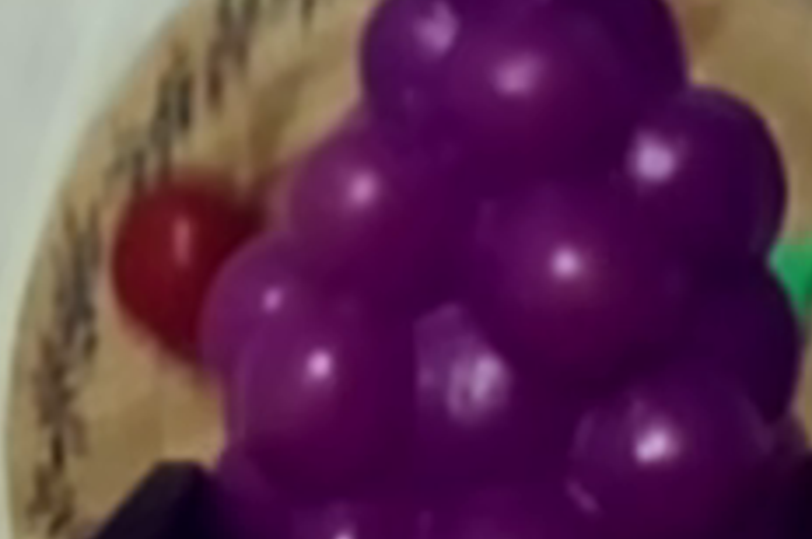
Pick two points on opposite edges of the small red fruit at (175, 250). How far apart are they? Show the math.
Actual span ~ 4.6 cm
Edge pixels: (141, 326), (210, 176)
Span in the image = sqrt((210 - 141)**2 + (326 - 176)**2) = 165 px
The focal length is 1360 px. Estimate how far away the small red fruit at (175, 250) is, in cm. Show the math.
Distance = focal length * actual span / span in the image = 1360 * 4.6 / 165 = 37.9 cm
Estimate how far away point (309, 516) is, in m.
0.118
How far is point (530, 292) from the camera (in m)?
0.115
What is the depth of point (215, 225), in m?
0.370
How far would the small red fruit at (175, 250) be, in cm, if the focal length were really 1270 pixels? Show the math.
Distance = focal length * actual span / span in the image = 1270 * 4.6 / 165 = 35.4 cm
